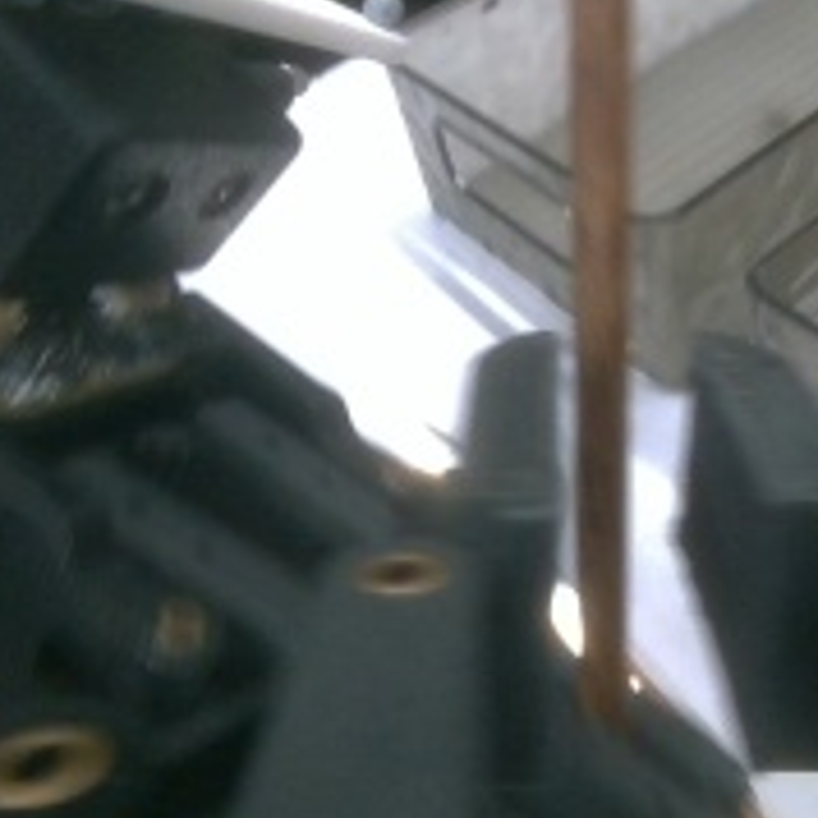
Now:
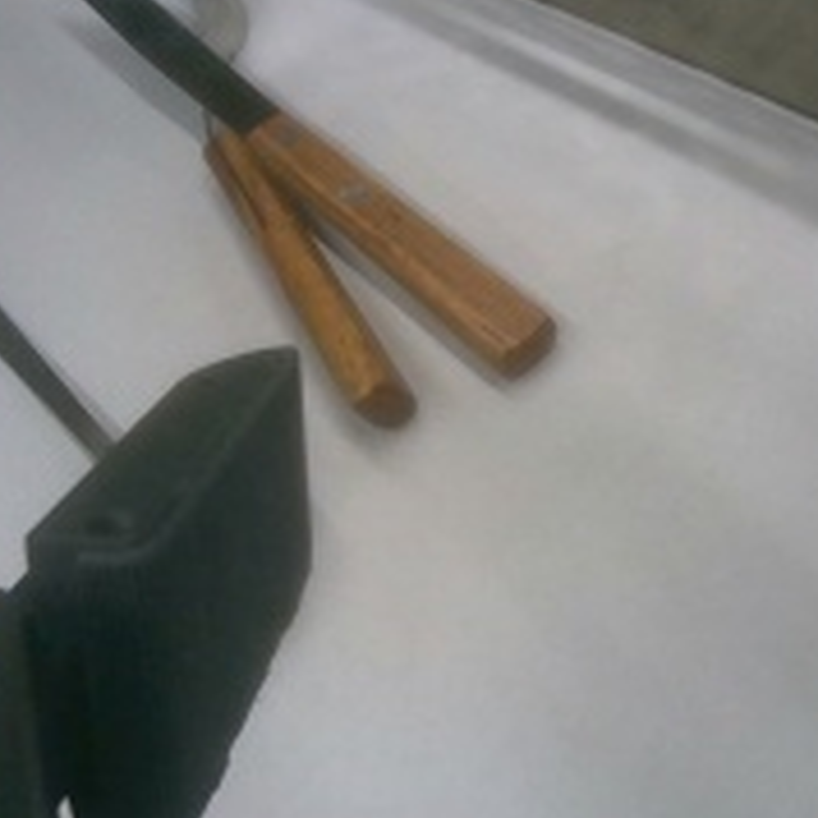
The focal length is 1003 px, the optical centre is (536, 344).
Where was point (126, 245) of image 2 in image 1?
hidden
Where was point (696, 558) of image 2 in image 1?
out of view
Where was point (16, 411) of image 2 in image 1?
out of view
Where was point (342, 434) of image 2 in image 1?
out of view
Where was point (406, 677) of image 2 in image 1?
out of view
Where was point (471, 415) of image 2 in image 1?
out of view
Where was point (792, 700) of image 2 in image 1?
out of view
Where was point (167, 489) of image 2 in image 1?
on the gripper
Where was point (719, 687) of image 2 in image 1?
out of view
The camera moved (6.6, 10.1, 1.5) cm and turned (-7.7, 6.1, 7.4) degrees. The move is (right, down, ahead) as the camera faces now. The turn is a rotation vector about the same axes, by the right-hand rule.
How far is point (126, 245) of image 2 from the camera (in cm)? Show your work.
Match in image 1: hidden, so can't triangulate
Depth ≈ 25.6 cm
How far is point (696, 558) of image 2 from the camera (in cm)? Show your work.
Match in image 1: out of view, so can't triangulate
Depth ≈ 18.6 cm
